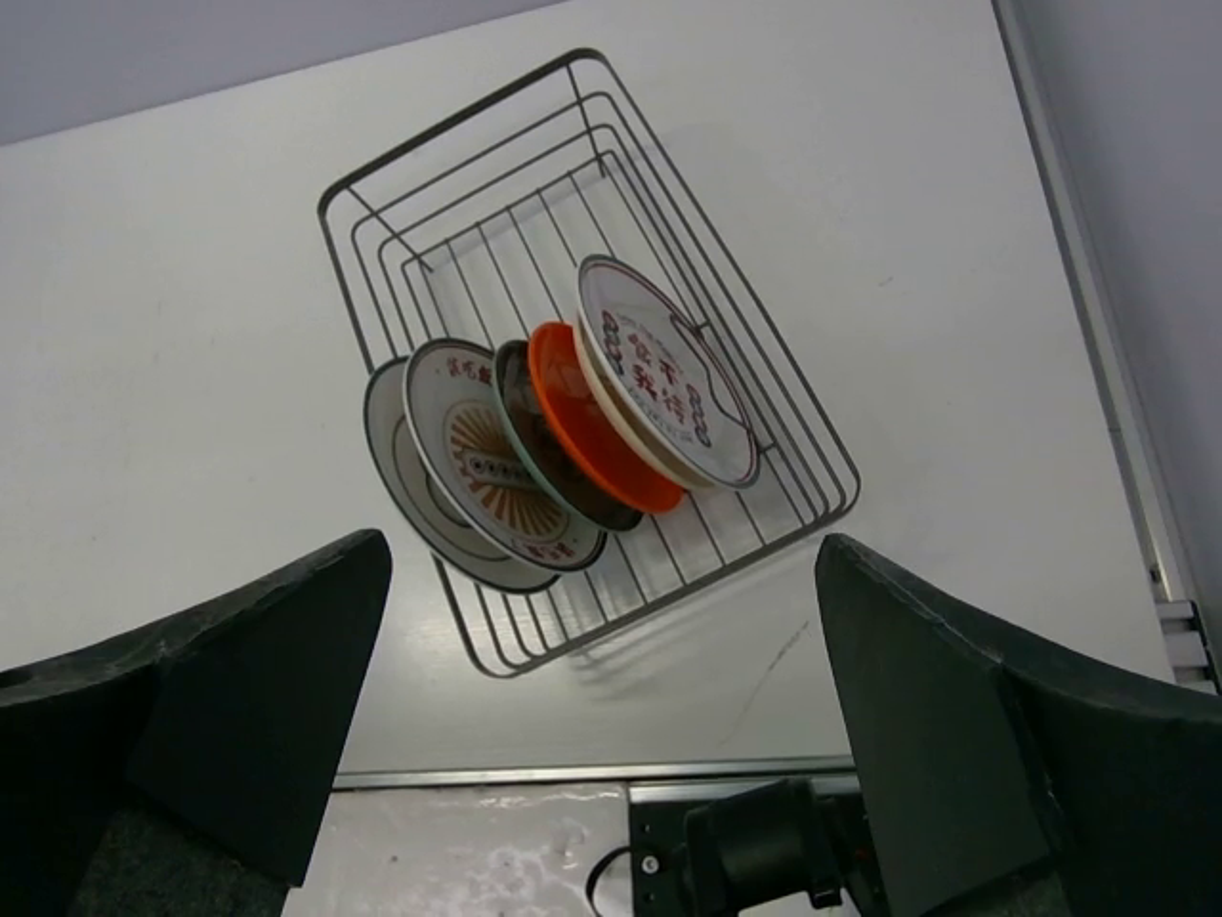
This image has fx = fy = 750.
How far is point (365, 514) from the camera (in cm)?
60.5
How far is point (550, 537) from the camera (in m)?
0.470
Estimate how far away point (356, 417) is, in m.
0.635
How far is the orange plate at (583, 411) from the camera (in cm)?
45.9
